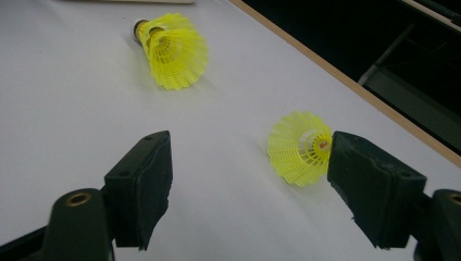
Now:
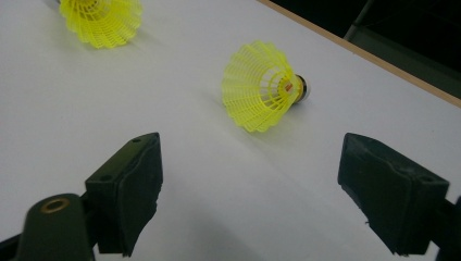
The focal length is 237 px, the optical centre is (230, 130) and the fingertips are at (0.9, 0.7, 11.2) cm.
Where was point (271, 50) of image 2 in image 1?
[314, 117]
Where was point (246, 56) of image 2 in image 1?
[293, 118]
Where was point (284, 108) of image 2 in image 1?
[319, 164]
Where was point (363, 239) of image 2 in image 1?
out of view
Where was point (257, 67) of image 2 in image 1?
[299, 127]
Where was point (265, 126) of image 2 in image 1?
[303, 181]
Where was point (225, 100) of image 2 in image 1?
[269, 151]
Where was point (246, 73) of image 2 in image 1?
[289, 130]
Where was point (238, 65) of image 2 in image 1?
[285, 124]
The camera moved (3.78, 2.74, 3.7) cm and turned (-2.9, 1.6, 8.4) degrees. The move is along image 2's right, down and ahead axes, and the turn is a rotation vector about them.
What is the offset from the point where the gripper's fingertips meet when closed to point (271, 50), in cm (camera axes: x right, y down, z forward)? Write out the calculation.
Same point in image 1: (314, 117)
Lens distortion: small
With the camera's turn undone = (314, 117) rotated by (2.9, -1.6, -8.4) degrees = (303, 94)
Disparity in y = 94 - 50 = 44 px
Pixels from centre = 94 - 130 = -36 px
Depth = (focal length * move down - pixels from centre * move ahead) / disparity = (237 * 2.74 - (-36) * 3.7) / 44 = (649.38 - (-133.2)) / 44 = 782.58 / 44 = 17.8 cm
Right of the camera = (x - centre x) * depth / focal length = (271 - 230) * 17.8 / 237 = 3.1 cm
Down from the camera = (y - centre y) * depth / focal length = (50 - 130) * 17.8 / 237 = -6.0 cm
From the fingertips = (right, down, depth) - fingertips = (3.1, -6.0, 17.8) - (0.9, 0.7, 11.2) = (2.2, -6.7, 6.6) cm
Would closing now pinch that exact spot? no
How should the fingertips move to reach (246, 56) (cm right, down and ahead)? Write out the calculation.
Same point in image 1: (293, 118)
Lens distortion: small
With the camera's turn undone = (293, 118) rotated by (2.9, -1.6, -8.4) degrees = (283, 98)
Disparity in y = 98 - 56 = 42 px
Pixels from centre = 98 - 130 = -32 px
Depth = (focal length * move down - pixels from centre * move ahead) / disparity = (237 * 2.74 - (-32) * 3.7) / 42 = (649.38 - (-118.4)) / 42 = 767.78 / 42 = 18.3 cm
Right of the camera = (x - centre x) * depth / focal length = (246 - 230) * 18.3 / 237 = 1.2 cm
Down from the camera = (y - centre y) * depth / focal length = (56 - 130) * 18.3 / 237 = -5.7 cm
From the fingertips = (right, down, depth) - fingertips = (1.2, -5.7, 18.3) - (0.9, 0.7, 11.2) = (0.3, -6.4, 7.1) cm
Would closing now pinch that exact spot? no
